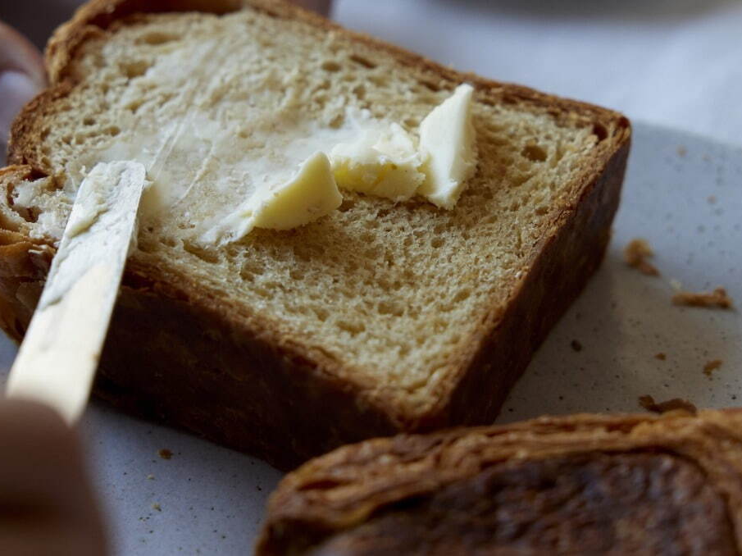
> Work out how far the pat of butter @ <289, 201> is from the camera's viewpoint.
[a] 15.5 centimetres
[b] 90.2 centimetres
[c] 27.9 centimetres
[d] 50.1 centimetres
[c] 27.9 centimetres
> Work out how far the slice of brioche bread @ <320, 278> is from the camera's viewpoint.
[a] 48.4 centimetres
[b] 27.9 centimetres
[b] 27.9 centimetres
> How wide should I open the fingers to get around the slice of brioche bread @ <320, 278>?
[a] 19.0 centimetres
[b] 10.0 centimetres
[b] 10.0 centimetres
